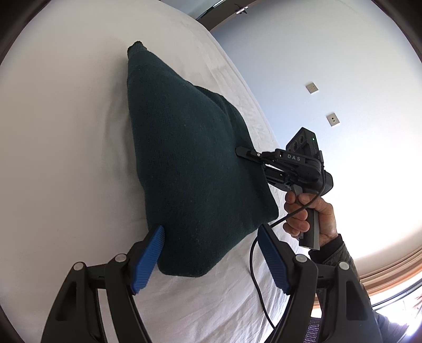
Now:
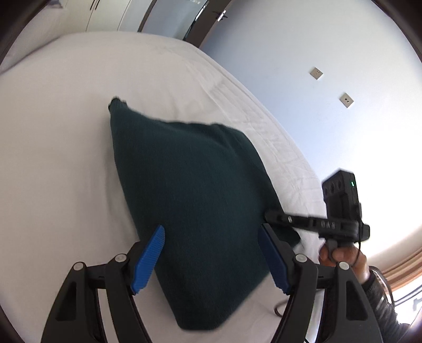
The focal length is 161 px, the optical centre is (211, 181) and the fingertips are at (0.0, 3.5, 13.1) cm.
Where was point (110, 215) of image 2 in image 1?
[107, 148]
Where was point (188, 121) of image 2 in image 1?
[195, 85]
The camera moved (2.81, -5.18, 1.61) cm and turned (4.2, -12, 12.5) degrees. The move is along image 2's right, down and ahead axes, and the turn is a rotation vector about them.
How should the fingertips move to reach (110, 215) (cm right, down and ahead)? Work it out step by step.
Match in image 1: (107, 148)
Lens distortion: too large to triangulate
Depth by eye ≈ 15.7 cm
Right of the camera ≈ -11.6 cm
Down from the camera ≈ 3.9 cm
From the fingertips = (right, down, depth) - fingertips = (-11.6, 3.9, 15.7) - (0.0, 3.5, 13.1) = (-11.6, 0.4, 2.6) cm
Is that point where the fingertips would close? no
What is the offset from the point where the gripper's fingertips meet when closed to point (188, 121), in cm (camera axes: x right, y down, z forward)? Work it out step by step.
Match in image 1: (195, 85)
Lens distortion: too large to triangulate
Depth by eye ≈ 30.3 cm
Right of the camera ≈ -4.4 cm
Down from the camera ≈ -11.9 cm
From the fingertips = (right, down, depth) - fingertips = (-4.4, -11.9, 30.3) - (0.0, 3.5, 13.1) = (-4.4, -15.4, 17.2) cm
Is that point where the fingertips would close? no
